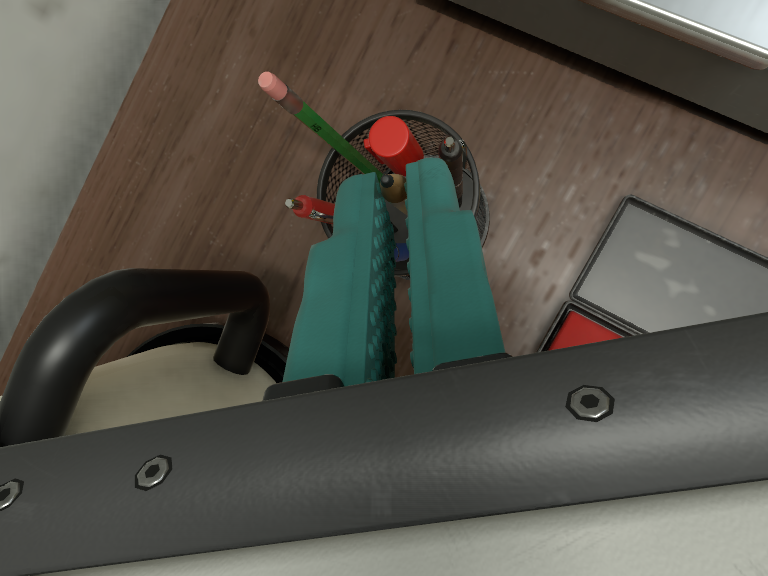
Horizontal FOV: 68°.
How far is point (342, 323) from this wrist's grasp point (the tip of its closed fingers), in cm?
6.1

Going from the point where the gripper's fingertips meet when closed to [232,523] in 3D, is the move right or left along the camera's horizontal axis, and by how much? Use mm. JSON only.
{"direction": "left", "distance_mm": 20}

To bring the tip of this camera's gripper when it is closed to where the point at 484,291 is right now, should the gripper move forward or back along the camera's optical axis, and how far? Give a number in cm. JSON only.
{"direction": "back", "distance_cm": 5.4}

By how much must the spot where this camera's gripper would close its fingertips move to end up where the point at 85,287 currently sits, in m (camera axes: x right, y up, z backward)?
(-0.113, -0.023, -0.054)

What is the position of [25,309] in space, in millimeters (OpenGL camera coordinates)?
(-283, -17, -445)

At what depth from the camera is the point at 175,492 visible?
0.209 feet

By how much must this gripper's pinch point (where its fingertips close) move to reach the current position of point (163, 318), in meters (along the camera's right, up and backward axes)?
(-0.094, -0.036, -0.080)

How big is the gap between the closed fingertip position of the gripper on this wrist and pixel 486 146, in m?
0.23

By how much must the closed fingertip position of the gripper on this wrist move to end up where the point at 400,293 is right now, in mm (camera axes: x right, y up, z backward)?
(7, -27, -224)

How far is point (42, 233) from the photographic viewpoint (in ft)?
1.48

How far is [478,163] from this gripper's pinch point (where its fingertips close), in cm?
22.9

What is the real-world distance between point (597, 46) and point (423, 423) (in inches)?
12.40

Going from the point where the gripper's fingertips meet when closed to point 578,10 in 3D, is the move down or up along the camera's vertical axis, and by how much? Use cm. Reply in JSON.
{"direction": "up", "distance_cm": 11.9}

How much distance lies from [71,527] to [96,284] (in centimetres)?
16.0

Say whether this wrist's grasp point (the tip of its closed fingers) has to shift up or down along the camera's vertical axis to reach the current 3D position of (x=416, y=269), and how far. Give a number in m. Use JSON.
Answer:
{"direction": "down", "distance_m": 0.020}

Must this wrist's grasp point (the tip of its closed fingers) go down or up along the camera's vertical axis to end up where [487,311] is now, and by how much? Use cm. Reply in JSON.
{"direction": "down", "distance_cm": 2.7}

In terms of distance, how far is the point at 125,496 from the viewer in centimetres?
6.5

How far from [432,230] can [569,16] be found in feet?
0.80

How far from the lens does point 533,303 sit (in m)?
0.35

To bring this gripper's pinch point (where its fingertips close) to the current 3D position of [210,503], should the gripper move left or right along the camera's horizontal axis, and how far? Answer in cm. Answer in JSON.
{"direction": "left", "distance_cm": 2.3}
